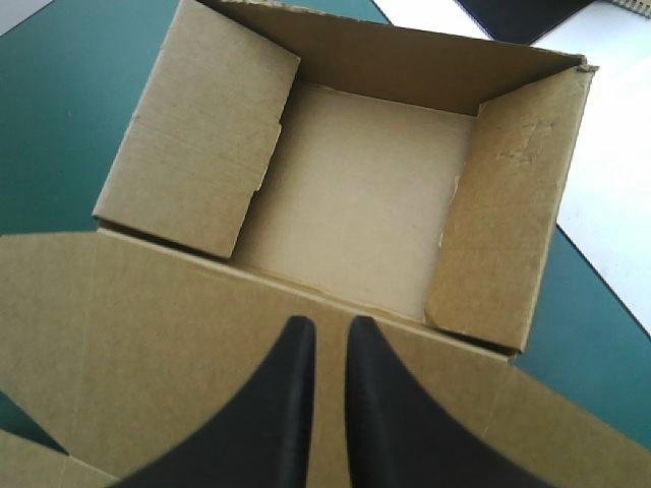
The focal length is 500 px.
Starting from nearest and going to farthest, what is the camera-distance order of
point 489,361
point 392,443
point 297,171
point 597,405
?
point 392,443 → point 489,361 → point 597,405 → point 297,171

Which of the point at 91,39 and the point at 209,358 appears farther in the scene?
the point at 91,39

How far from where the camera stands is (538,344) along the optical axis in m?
0.361

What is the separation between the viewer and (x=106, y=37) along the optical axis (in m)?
0.522

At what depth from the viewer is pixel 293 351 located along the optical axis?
0.322 ft

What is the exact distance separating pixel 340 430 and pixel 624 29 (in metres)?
0.381

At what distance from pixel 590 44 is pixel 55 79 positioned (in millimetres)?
504

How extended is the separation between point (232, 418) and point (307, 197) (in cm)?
33.1

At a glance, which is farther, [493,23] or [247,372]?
[493,23]

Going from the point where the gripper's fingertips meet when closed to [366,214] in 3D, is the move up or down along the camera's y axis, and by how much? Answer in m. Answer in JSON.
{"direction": "up", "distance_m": 0.037}

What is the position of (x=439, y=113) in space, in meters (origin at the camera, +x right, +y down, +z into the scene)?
(0.092, -0.085, 0.401)

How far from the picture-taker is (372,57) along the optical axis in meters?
0.347

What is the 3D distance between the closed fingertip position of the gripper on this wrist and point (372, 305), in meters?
0.253

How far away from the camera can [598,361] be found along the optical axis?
35.1cm

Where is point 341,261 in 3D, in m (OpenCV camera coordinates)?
(0.013, 0.032, 0.385)

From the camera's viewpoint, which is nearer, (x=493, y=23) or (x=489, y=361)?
(x=489, y=361)

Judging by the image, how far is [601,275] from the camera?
14.38 inches

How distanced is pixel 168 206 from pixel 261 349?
11.3cm

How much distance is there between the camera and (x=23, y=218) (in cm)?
48.5

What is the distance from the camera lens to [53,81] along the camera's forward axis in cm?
52.1

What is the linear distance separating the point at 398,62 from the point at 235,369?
0.225 metres

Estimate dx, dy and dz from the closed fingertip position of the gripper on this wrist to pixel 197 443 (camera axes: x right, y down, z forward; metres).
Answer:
(-0.019, -0.002, -0.053)

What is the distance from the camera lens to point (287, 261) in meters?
0.393

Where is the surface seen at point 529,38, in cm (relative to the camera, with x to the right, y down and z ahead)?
(17.2, -15.3, 42.4)

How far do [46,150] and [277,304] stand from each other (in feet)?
1.141

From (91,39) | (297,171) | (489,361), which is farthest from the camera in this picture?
(91,39)

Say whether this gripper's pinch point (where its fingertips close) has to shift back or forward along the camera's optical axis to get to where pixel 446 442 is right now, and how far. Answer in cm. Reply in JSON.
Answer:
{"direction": "back", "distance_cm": 5.2}
